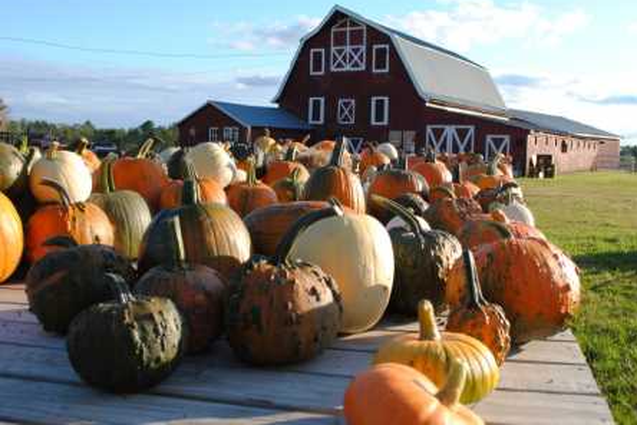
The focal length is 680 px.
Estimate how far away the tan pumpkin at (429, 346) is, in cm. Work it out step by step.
Endpoints: (394, 336), (479, 401)
True size ≈ 30.3 cm
Apparent size = √((479 − 394)² + (401 − 336)²) = 107 px
Depth = focal length × true size / apparent size = 680 × 30.3 / 107 = 192.6 cm
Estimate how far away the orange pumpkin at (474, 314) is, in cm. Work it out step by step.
Endpoints: (461, 255), (511, 347)
True size ≈ 34.9 cm
Apparent size = √((511 − 461)² + (347 − 255)²) = 105 px
Depth = focal length × true size / apparent size = 680 × 34.9 / 105 = 226.0 cm
